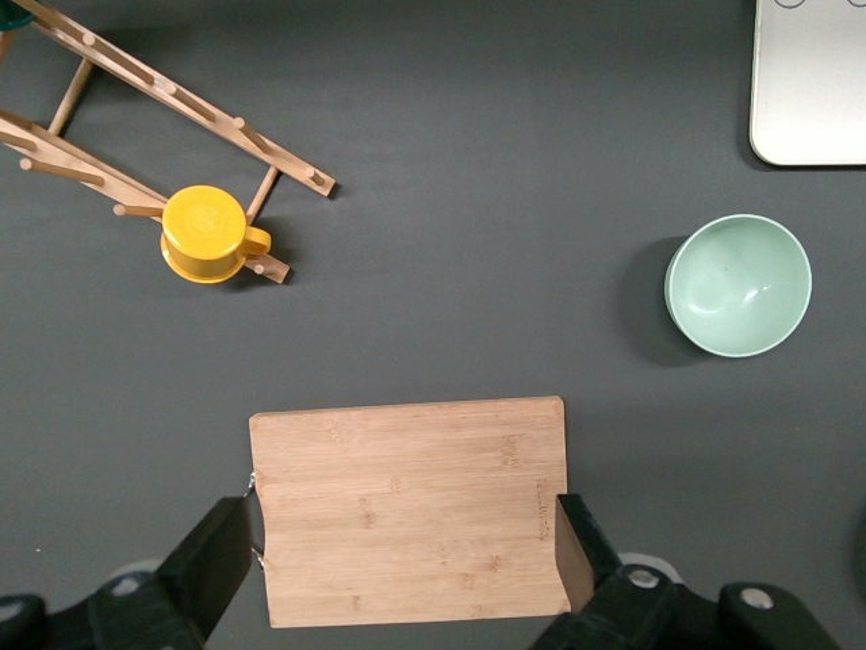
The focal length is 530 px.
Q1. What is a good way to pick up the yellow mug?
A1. Grip it by its handle

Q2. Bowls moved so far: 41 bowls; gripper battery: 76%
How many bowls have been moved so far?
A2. 41 bowls

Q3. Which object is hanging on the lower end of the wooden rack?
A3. The yellow mug is hanging on the wooden rack.

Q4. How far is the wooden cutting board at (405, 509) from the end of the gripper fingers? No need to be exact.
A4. roughly 41cm

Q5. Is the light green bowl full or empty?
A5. Empty

